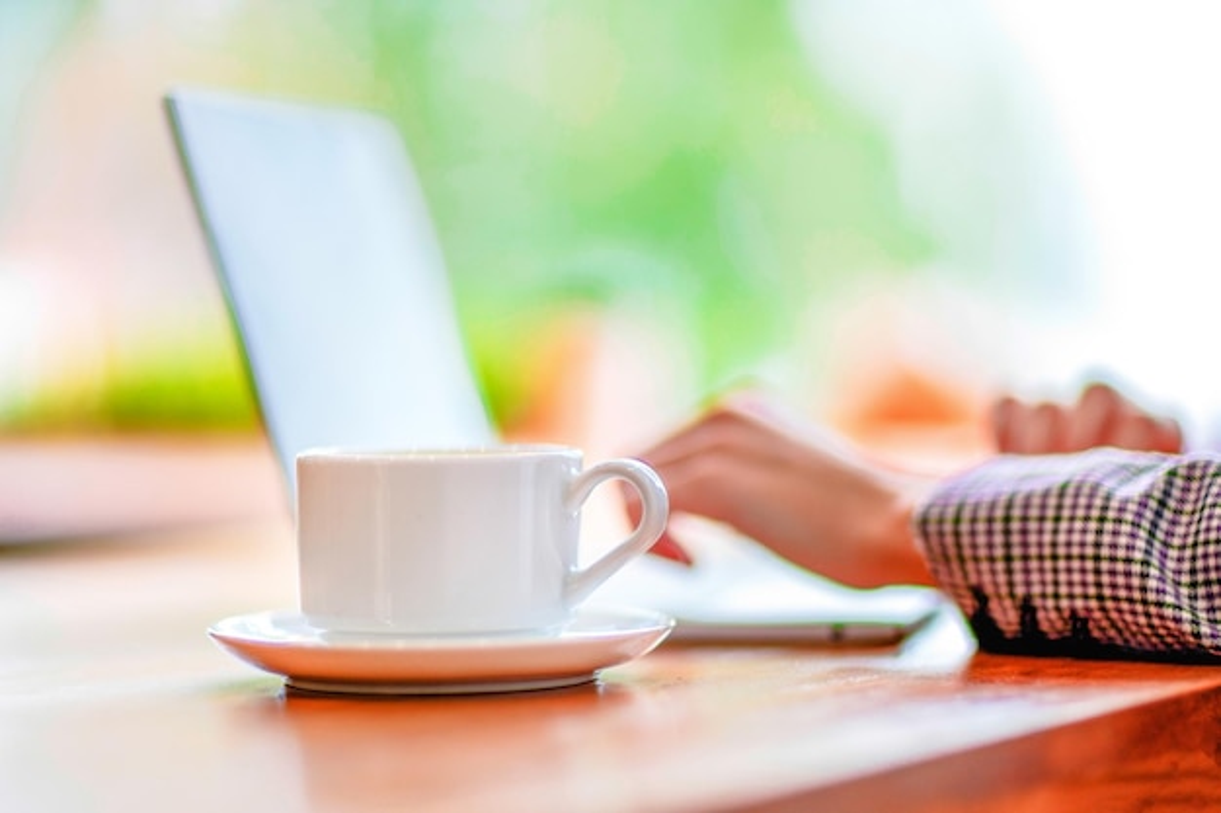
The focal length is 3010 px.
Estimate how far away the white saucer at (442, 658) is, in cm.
91.6
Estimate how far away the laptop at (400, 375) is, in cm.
131.4
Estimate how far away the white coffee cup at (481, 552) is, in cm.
94.4
